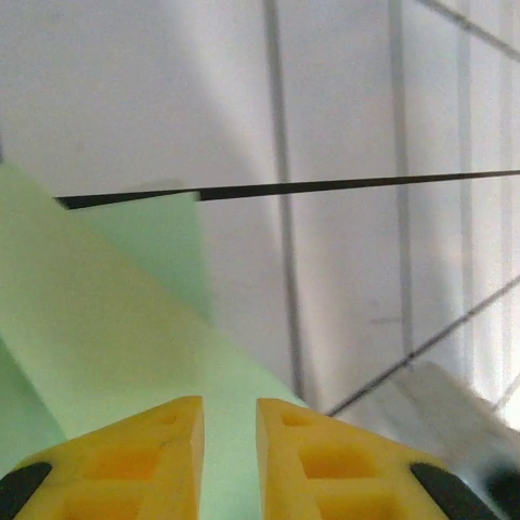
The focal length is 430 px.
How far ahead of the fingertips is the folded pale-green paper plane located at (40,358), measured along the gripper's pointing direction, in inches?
0.4 inches
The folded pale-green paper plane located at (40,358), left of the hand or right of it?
Left
